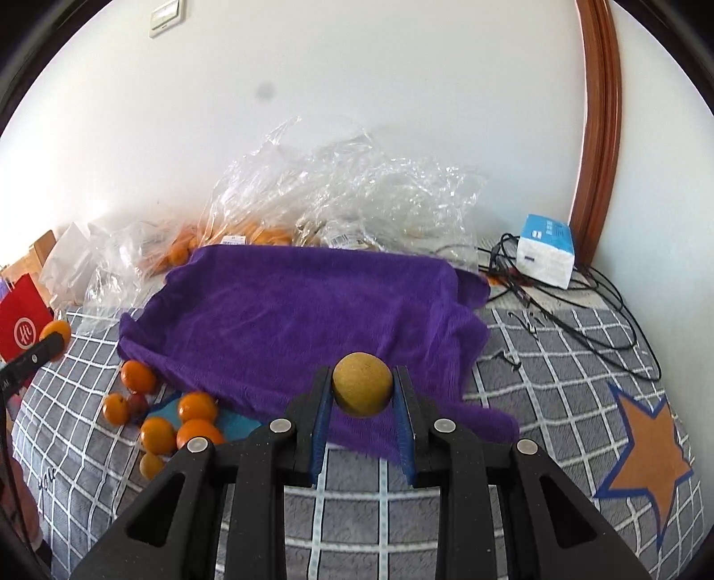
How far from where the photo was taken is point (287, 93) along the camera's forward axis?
33.2cm

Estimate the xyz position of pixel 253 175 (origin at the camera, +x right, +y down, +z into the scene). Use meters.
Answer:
(-0.171, -0.202, 0.373)

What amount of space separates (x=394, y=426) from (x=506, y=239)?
0.39 metres

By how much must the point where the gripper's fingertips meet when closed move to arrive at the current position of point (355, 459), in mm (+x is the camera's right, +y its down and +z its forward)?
(-6, 74, 44)

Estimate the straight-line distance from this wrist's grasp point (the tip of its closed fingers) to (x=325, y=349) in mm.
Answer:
126

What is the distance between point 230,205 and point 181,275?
0.519 feet

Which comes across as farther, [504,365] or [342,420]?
[504,365]

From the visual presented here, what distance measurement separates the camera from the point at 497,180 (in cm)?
40.4

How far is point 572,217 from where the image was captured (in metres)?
0.42

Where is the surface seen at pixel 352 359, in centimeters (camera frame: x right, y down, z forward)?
(-0.4, 2.2, 10.8)

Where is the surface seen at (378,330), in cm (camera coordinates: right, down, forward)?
(1.6, 2.6, 26.5)

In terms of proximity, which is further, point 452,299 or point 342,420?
point 452,299

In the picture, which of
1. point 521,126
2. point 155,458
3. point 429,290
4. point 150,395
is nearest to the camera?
point 155,458

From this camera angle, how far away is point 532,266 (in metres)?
0.33

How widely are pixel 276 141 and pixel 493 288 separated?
337 mm

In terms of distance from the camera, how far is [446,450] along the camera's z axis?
6.7cm

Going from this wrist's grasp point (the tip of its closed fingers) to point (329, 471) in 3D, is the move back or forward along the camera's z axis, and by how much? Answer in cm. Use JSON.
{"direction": "forward", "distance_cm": 3.7}

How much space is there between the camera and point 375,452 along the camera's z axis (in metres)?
0.17

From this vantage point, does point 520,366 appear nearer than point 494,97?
Yes

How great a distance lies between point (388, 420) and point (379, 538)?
82 mm

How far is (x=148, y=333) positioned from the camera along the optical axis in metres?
0.24

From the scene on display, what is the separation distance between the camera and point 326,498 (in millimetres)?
150

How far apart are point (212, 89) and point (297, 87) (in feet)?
0.52

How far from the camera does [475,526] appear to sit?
1.53 inches

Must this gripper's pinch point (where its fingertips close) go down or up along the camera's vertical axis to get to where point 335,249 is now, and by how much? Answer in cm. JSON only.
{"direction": "up", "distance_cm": 10.3}

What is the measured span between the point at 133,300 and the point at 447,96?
1.869ft

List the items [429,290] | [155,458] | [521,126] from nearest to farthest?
[155,458] → [429,290] → [521,126]
